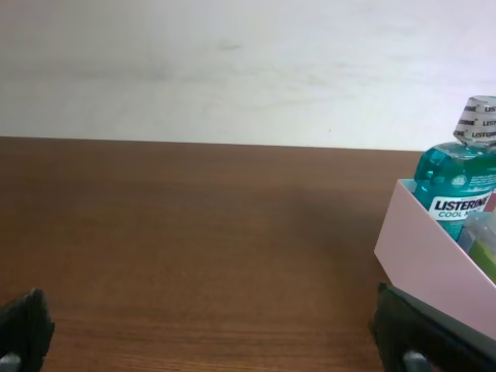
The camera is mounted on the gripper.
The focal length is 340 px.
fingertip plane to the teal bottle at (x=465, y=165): 17.7 cm
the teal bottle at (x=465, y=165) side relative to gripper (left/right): right
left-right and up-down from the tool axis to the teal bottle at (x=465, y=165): right 20.2 cm; down 3.0 cm
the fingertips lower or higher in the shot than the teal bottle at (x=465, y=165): lower
